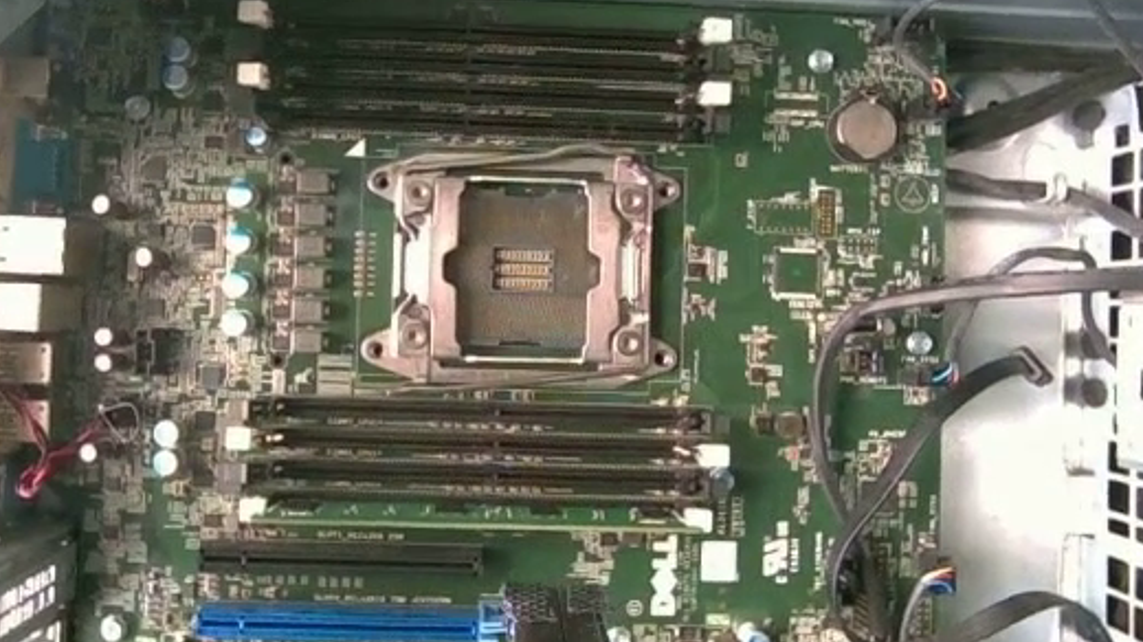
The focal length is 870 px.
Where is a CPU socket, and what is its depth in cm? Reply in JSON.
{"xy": [524, 251], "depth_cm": 28.7}
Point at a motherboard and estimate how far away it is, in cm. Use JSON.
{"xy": [469, 282], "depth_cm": 28.6}
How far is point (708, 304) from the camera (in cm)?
29.1
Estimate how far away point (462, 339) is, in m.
0.285
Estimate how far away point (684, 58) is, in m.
0.288
